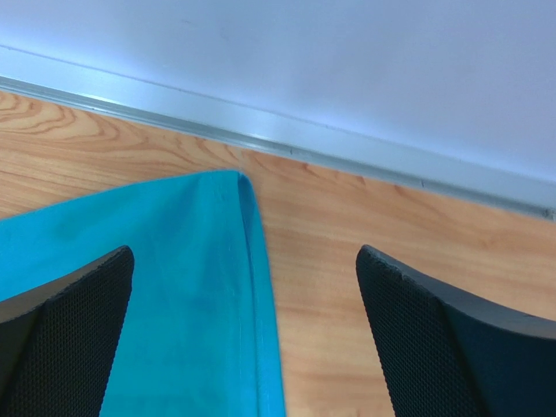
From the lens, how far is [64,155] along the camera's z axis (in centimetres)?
22.1

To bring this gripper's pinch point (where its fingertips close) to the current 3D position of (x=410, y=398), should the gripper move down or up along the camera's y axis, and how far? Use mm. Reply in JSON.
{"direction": "down", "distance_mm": 35}

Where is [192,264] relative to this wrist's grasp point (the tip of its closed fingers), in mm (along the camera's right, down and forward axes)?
(-40, 18, 79)

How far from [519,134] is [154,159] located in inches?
9.27

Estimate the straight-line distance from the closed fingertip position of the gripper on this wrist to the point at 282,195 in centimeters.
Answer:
10.4

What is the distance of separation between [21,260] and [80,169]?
0.207 ft

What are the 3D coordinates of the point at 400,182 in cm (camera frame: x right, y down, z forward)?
(8.6, -1.8, 27.0)

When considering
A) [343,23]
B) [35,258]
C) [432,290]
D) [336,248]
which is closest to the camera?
[432,290]

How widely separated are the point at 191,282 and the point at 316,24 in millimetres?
160

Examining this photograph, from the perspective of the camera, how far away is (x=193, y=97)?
0.24m

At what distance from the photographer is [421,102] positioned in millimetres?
233

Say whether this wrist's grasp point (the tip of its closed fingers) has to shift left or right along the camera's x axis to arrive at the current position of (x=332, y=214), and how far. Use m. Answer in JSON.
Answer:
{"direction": "right", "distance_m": 0.049}

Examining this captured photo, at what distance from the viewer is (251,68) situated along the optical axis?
223mm

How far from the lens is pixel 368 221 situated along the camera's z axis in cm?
26.0

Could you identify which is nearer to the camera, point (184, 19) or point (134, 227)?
point (184, 19)

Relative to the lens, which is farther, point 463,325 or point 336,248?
point 336,248

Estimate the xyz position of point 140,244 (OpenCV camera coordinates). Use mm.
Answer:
(-84, 22, 222)

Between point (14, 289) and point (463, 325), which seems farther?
point (14, 289)

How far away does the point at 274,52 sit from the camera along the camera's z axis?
0.21 m

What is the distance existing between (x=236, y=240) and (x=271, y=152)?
64mm

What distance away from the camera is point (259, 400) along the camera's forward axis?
0.732ft

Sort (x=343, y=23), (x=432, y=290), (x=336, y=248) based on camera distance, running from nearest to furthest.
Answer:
(x=432, y=290)
(x=343, y=23)
(x=336, y=248)

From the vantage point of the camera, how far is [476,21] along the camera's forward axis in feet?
0.57

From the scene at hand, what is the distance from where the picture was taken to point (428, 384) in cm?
9.4

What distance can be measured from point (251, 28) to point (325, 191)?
0.11 metres

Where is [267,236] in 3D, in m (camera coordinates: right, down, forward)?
(-0.007, 0.018, 0.242)

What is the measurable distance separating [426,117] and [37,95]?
24.9 cm
